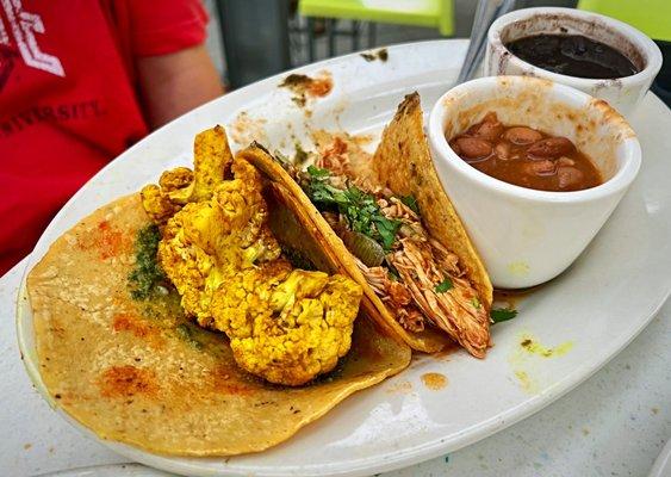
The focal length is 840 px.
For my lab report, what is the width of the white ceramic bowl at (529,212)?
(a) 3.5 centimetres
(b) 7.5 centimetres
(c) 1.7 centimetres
(b) 7.5 centimetres
